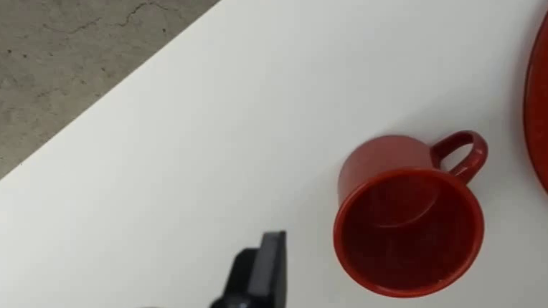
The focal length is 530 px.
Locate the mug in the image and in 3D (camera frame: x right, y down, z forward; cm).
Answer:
(409, 223), at (10.2, 5.2, 38.5)

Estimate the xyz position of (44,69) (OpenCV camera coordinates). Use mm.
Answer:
(-520, -191, 1293)

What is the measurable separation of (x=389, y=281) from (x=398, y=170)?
79 mm

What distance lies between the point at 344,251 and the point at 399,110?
0.114 m

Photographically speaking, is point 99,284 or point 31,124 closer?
point 99,284

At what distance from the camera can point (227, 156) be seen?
38.9cm

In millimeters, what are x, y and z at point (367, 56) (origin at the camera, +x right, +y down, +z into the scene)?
(63, -66, 356)

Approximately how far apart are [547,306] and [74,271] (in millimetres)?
387

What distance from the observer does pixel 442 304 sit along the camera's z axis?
1.370 ft

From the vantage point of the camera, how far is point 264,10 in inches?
13.85

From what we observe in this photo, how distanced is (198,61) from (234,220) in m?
0.122

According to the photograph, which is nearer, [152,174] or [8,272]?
[152,174]

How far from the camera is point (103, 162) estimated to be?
39.9 cm

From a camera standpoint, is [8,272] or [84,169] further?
[8,272]

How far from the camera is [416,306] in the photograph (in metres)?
0.420

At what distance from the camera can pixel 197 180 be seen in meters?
0.398

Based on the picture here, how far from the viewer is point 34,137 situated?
135.0cm

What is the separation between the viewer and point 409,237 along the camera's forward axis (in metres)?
0.368
